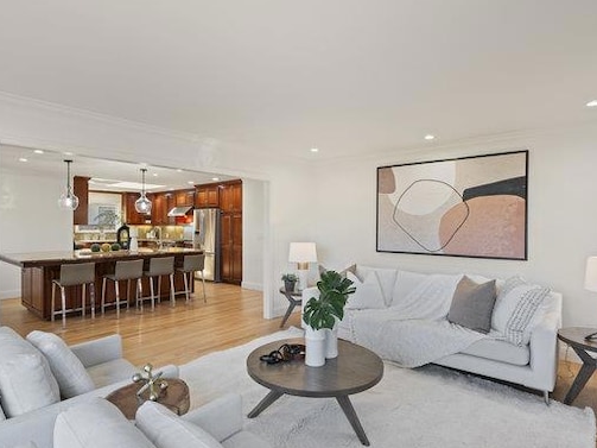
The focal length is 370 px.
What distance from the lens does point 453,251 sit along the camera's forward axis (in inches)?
182

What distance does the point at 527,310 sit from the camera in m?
3.22

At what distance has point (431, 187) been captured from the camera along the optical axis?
483cm

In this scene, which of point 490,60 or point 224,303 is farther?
point 224,303

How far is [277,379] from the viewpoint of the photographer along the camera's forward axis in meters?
2.37

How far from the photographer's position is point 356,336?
13.4 feet

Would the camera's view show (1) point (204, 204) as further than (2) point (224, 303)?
Yes

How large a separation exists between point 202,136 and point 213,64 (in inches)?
78.0

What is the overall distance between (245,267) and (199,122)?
477 centimetres

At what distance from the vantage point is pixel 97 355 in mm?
2617

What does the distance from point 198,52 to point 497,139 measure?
11.6 ft

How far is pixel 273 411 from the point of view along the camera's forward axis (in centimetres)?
275

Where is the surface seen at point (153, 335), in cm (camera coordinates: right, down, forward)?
(-182, 140, 459)

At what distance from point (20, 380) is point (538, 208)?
15.4 ft

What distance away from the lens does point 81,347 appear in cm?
256

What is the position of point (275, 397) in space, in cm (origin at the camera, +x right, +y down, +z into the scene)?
(-16, 124, 264)

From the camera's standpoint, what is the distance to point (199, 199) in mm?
9358

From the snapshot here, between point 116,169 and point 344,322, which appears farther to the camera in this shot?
point 116,169

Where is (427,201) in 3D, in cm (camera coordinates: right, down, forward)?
(166, -29, 485)

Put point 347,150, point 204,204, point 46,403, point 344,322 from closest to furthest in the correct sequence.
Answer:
1. point 46,403
2. point 344,322
3. point 347,150
4. point 204,204

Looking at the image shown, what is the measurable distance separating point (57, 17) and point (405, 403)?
11.1ft

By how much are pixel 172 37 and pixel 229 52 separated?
1.15 feet

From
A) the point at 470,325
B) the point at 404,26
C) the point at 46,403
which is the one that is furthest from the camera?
the point at 470,325
